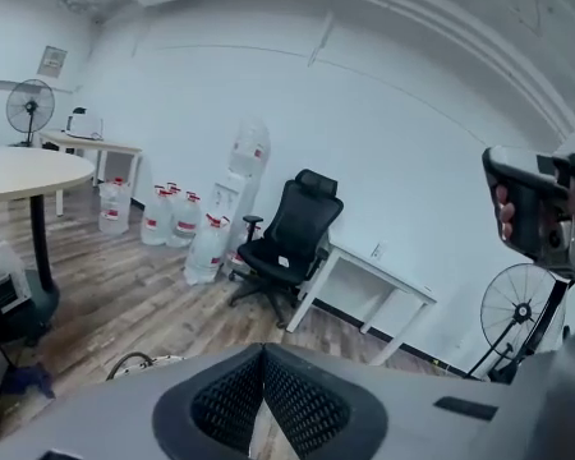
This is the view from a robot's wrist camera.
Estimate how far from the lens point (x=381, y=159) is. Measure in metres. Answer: Measured from the camera, point (x=381, y=159) is 1.7 metres away.
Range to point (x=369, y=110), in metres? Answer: The range from the camera to point (x=369, y=110) is 1.7 metres.
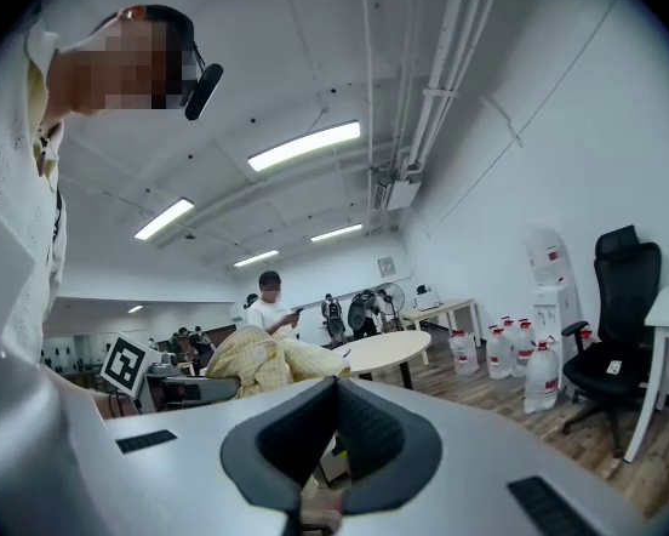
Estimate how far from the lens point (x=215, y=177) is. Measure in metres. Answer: Measured from the camera, point (x=215, y=177) is 3.0 metres away.
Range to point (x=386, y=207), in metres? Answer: The range from the camera to point (x=386, y=207) is 4.4 metres.
